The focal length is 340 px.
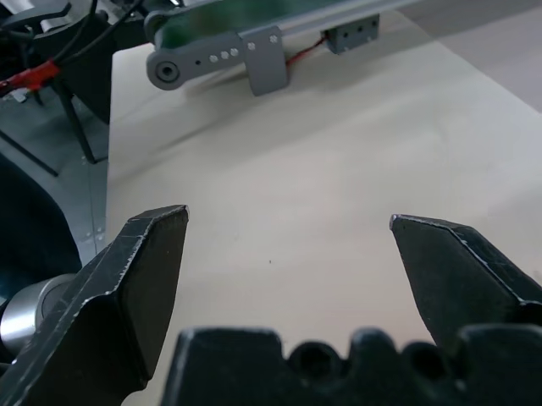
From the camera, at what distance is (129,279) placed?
6.0 cm

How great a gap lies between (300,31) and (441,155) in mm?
172

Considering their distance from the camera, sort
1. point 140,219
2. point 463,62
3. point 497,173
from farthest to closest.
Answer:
point 463,62, point 497,173, point 140,219

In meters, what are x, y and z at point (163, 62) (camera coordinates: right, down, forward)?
(-0.094, -0.125, 0.301)

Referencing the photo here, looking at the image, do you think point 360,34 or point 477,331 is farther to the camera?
point 360,34

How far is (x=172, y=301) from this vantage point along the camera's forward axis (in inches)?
3.32

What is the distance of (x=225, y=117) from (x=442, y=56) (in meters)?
0.23

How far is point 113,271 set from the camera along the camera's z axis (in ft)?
0.20

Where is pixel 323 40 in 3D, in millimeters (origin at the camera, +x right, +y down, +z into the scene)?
(63, -184, 383)

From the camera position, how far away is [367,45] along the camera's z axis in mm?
375

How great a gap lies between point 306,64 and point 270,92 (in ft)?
0.19

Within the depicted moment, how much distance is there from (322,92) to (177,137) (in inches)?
5.97

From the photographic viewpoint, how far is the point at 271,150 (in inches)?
11.73

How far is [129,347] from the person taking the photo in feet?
0.20

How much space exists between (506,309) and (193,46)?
12.16 inches

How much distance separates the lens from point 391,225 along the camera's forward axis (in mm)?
104

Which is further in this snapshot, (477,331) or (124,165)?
(124,165)

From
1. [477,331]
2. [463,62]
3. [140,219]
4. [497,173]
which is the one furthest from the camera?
[463,62]

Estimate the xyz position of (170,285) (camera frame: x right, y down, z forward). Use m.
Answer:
(-0.024, 0.021, 0.083)

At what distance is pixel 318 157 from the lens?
28.2cm

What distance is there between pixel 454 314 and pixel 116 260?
0.237 feet

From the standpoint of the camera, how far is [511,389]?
0.148ft

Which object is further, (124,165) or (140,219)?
(124,165)
